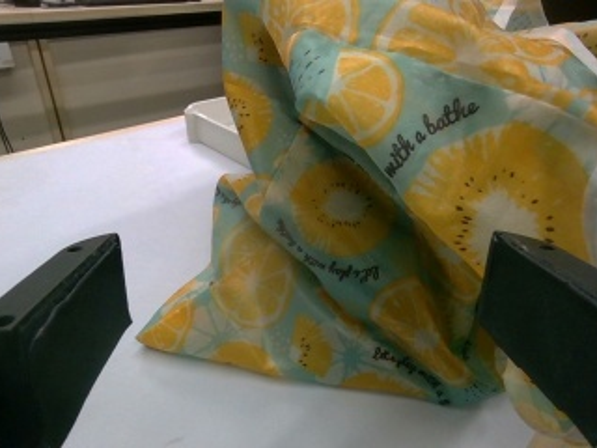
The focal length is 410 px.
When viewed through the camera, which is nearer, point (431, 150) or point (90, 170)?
point (431, 150)

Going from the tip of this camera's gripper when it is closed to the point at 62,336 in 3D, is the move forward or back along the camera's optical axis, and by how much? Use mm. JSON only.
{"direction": "back", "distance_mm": 48}

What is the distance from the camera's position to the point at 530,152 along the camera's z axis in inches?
4.58

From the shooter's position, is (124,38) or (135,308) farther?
(124,38)

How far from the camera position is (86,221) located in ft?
1.06

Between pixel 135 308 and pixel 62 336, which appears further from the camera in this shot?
pixel 135 308

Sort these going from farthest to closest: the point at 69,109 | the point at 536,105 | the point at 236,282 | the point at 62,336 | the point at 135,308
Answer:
the point at 69,109 → the point at 135,308 → the point at 236,282 → the point at 536,105 → the point at 62,336

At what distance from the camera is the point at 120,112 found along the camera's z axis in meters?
1.54

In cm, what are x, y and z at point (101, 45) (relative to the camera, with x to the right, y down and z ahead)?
(-71.1, -64.3, 139.8)

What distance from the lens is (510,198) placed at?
115mm

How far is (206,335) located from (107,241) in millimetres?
127

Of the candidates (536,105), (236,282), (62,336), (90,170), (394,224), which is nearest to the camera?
(62,336)

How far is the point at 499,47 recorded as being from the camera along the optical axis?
119mm

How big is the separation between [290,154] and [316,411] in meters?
0.12

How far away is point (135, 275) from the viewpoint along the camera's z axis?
0.27 meters

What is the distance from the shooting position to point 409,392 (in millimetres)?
197

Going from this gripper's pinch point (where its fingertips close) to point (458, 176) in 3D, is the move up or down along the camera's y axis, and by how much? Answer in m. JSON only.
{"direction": "up", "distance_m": 0.021}

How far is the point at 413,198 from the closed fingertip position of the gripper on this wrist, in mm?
38

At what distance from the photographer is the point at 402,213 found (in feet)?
0.57

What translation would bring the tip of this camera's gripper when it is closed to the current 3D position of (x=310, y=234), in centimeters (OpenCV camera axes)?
(0.5, -0.3, 6.1)

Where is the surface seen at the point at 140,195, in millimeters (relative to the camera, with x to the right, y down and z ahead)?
(-147, -27, 364)

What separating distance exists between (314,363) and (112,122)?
1.60 metres

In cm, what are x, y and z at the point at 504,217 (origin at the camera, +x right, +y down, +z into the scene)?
(5.4, -0.2, 11.3)

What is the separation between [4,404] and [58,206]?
332 mm

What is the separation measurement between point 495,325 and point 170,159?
0.40 m

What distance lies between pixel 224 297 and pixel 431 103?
136 millimetres

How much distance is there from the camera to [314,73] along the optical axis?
0.410ft
